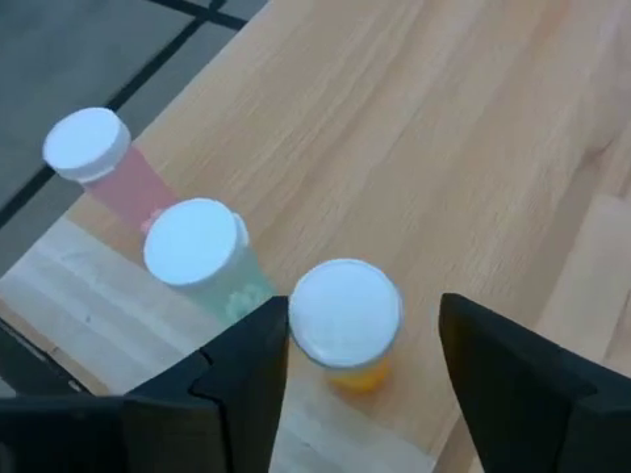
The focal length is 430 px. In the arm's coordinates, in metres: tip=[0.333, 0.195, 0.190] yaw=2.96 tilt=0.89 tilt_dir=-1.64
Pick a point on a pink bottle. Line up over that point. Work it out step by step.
Pink bottle: pixel (91, 153)
Where the gripper would land: (364, 314)
Offset right in the picture ≈ -0.084 m
Offset up in the picture ≈ 0.055 m
Picture right, in the arm's axes = (cos(yaw), sin(yaw)) = (cos(2.96), sin(2.96)) = (-0.984, 0.181)
Picture up, in the arm's axes = (-sin(yaw), cos(yaw)) = (-0.181, -0.984)
Move = offset right * picture right + offset up * picture up = -0.084 * (-0.984, 0.181) + 0.055 * (-0.181, -0.984) = (0.073, -0.069) m
Target = tip + move = (0.333, 0.195) + (0.073, -0.069) = (0.406, 0.126) m
Length of the move = sqrt(0.073^2 + (-0.069)^2) = 0.100 m
Lined up already (within 0.02 m)? 0.100 >= 0.02, so no
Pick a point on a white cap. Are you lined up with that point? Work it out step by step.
White cap: pixel (327, 313)
Where the gripper would land: (364, 314)
Offset right in the picture ≈ -0.007 m
Offset up in the picture ≈ -0.004 m
Picture right, in the arm's axes = (cos(yaw), sin(yaw)) = (cos(2.96), sin(2.96)) = (-0.984, 0.181)
Picture up, in the arm's axes = (-sin(yaw), cos(yaw)) = (-0.181, -0.984)
Move = offset right * picture right + offset up * picture up = -0.007 * (-0.984, 0.181) + (-0.004) * (-0.181, -0.984) = (0.008, 0.003) m
Target = tip + move = (0.333, 0.195) + (0.008, 0.003) = (0.341, 0.198) m
Length of the move = sqrt(0.008^2 + 0.003^2) = 0.009 m
Lined up (within 0.02 m)? 0.009 < 0.02, so yes
